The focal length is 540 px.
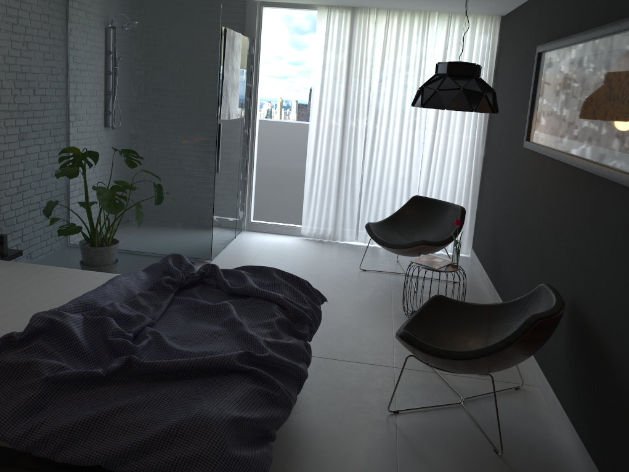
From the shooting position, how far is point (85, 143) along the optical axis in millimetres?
4913

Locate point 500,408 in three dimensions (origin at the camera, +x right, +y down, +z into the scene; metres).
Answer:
(1.02, 0.94, 3.08)

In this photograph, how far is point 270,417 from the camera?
2.08 meters

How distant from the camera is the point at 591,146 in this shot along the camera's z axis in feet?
9.07

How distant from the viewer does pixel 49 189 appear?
4.77m

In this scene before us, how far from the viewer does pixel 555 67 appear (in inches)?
134

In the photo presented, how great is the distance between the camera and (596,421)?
252cm

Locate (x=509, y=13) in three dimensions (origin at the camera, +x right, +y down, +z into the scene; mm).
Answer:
(1826, -2082, 4936)

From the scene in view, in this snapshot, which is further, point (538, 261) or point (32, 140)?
point (32, 140)

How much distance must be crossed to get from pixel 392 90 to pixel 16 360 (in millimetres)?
4397

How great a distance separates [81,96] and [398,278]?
3312mm

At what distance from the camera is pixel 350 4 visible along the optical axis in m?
5.15

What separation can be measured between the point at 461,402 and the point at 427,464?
59cm

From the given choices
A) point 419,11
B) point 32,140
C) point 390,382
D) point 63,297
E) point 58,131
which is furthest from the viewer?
point 419,11

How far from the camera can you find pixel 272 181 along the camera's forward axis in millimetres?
6072

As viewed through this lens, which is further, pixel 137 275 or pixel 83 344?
pixel 137 275

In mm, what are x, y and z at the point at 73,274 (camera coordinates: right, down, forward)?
(-1443, 228, 3294)

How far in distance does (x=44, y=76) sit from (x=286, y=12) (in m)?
2.48

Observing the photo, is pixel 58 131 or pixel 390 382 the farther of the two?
pixel 58 131

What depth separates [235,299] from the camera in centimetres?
284

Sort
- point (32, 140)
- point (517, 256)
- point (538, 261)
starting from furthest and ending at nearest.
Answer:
1. point (32, 140)
2. point (517, 256)
3. point (538, 261)

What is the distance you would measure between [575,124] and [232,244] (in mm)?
3563

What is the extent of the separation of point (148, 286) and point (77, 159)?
200cm
